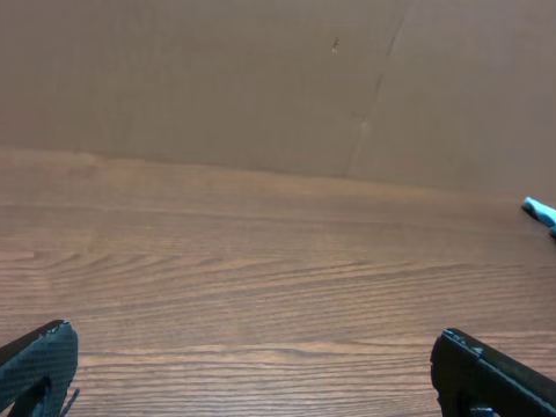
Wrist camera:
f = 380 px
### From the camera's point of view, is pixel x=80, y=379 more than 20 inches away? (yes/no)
no

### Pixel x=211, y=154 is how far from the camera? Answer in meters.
0.615 meters

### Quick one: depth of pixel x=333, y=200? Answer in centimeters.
61.3 centimeters

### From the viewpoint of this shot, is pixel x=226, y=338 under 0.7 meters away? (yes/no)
yes

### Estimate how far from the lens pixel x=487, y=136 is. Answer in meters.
0.753 meters

